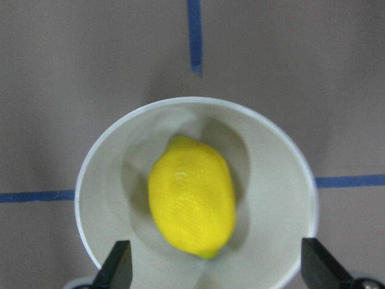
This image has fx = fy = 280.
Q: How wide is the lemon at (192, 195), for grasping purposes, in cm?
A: My estimate is 6.5 centimeters.
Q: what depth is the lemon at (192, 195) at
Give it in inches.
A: The lemon at (192, 195) sits about 7.2 inches away.
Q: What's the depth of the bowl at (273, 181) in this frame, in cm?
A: Maybe 21.1 centimeters.
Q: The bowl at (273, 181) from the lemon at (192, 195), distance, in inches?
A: I get 2.7 inches.
